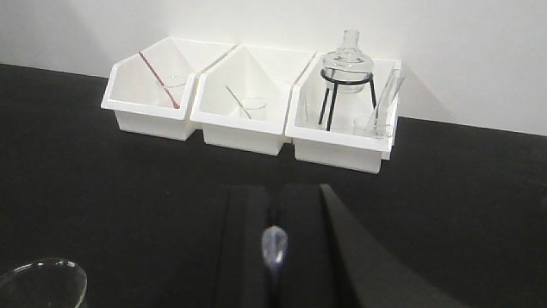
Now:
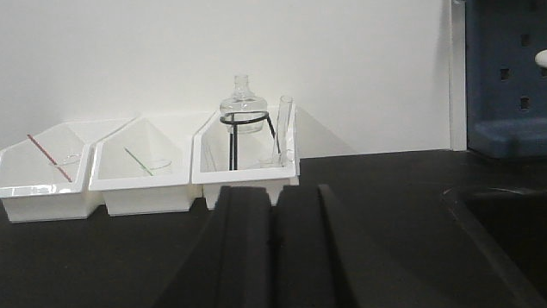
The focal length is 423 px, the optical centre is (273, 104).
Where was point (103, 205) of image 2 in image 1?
[200, 131]
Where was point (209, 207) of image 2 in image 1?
[297, 157]
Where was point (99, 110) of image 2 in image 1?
[203, 31]
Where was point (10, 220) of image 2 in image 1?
[120, 127]
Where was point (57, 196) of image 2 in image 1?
[162, 118]
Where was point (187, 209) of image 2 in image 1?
[275, 153]
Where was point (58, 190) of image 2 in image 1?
[164, 114]
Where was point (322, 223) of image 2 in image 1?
on the gripper
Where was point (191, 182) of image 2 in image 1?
[284, 134]
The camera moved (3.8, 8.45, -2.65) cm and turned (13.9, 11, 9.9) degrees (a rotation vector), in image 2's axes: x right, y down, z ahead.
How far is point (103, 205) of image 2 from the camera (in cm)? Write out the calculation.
Same point in image 1: (200, 131)
Lens distortion: small
Without the rotation = (200, 131) rotated by (-13.9, -11, -9.9) degrees = (122, 263)
Parallax in y = 263 - 205 = 58 px
Pixels from centre = 263 - 104 = 159 px
Depth = (focal length * move down - pixels from centre * move ahead) / parallax = (423 * 8.45 - 159 * (-2.65)) / 58 = (3574.35 - (-421.35)) / 58 = 3995.7 / 58 = 68.9 cm
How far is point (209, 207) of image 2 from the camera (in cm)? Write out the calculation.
Same point in image 1: (297, 157)
Lens distortion: small
Without the rotation = (297, 157) rotated by (-13.9, -11, -9.9) degrees = (233, 269)
Parallax in y = 269 - 207 = 62 px
Pixels from centre = 269 - 104 = 165 px
Depth = (focal length * move down - pixels from centre * move ahead) / parallax = (423 * 8.45 - 165 * (-2.65)) / 62 = (3574.35 - (-437.25)) / 62 = 4011.6 / 62 = 64.7 cm
